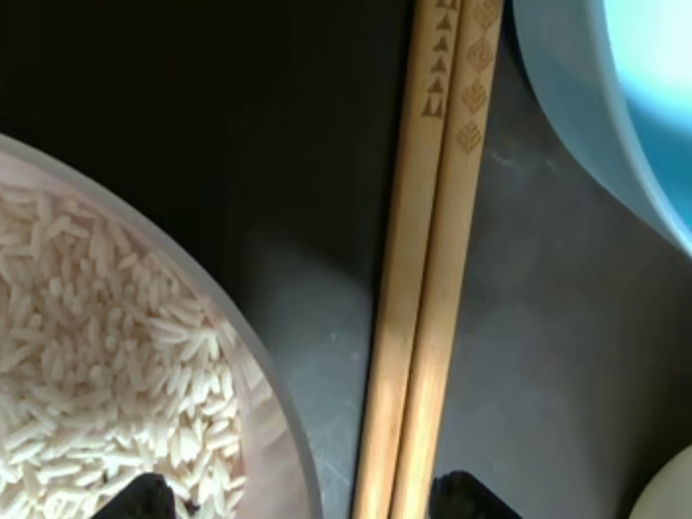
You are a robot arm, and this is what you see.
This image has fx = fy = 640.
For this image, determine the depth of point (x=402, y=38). roughly 11.6 cm
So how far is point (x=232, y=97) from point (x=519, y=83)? roughly 5.3 cm
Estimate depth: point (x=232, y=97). roughly 11.3 cm
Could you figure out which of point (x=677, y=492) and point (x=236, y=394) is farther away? point (x=677, y=492)
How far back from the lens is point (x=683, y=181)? roughly 12.8 cm
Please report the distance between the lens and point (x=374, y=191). roughly 12.2 cm
